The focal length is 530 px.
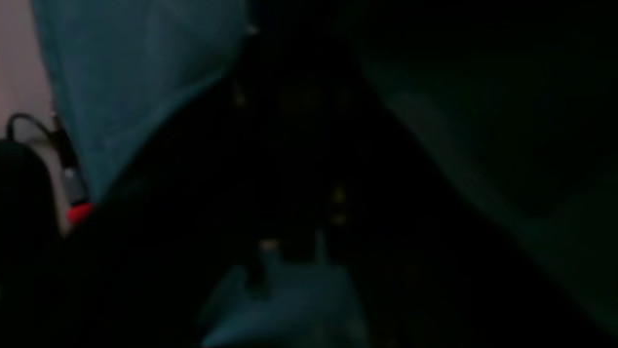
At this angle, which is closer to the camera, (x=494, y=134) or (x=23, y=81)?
(x=494, y=134)

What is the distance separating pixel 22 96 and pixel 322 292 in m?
0.22

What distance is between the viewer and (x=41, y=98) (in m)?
0.30

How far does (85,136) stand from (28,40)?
0.07m

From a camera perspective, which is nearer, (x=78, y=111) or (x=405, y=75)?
(x=405, y=75)

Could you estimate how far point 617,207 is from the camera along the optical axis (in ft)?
0.54

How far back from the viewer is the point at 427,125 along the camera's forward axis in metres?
0.19

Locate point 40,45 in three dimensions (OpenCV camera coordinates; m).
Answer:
(-0.151, -0.073, 0.287)

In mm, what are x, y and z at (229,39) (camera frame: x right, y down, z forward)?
(-34, -58, 224)

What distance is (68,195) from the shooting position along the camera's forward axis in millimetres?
295

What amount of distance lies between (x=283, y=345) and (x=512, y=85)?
0.15m

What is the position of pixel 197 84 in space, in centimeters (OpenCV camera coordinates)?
(-5.1, -4.1, 23.7)

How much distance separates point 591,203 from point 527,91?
40 millimetres

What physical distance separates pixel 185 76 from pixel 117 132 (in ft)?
0.18

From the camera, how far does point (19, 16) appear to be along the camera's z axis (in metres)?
0.30

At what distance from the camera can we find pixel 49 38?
11.13 inches

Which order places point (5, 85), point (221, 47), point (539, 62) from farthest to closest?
point (5, 85), point (221, 47), point (539, 62)

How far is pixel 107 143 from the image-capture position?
0.28 meters

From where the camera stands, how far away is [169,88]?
0.25 metres

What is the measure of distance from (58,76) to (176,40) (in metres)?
0.09

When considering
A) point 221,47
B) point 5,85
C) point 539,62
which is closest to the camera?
point 539,62

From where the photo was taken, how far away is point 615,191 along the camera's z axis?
16.4cm

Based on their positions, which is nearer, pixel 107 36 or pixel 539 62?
pixel 539 62
